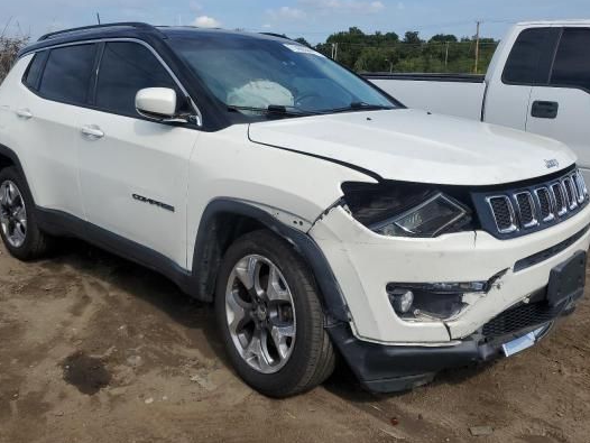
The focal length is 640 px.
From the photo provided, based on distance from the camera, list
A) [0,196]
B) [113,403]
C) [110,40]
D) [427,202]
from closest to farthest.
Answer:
[427,202], [113,403], [110,40], [0,196]

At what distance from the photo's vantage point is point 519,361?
11.7 ft

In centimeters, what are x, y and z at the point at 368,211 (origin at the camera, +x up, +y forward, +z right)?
(4, 266, 30)

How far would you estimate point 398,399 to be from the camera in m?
3.21

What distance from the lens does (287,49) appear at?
167 inches

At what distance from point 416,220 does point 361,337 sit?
55cm

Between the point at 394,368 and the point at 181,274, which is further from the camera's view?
the point at 181,274

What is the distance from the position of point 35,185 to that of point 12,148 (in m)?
0.40

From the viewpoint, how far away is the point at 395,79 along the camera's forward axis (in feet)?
22.0

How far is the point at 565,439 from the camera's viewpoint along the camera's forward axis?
291cm

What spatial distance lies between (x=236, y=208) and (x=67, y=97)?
2045mm

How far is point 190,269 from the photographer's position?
3.46 m

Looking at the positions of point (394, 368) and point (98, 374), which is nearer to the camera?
point (394, 368)

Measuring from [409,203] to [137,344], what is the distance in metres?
2.01

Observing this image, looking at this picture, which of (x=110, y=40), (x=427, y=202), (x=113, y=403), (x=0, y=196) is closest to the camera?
(x=427, y=202)

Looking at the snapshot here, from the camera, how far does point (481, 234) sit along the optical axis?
2619 mm

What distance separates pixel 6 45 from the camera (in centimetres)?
1233

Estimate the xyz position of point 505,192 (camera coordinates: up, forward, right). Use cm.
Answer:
(12, 273, 89)

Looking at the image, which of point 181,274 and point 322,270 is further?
point 181,274

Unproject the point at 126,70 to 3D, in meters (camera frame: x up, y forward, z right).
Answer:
(0.95, 3.97, -1.06)

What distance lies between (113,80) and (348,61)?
2487cm

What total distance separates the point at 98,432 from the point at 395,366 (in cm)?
138

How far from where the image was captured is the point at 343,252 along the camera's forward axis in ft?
8.74
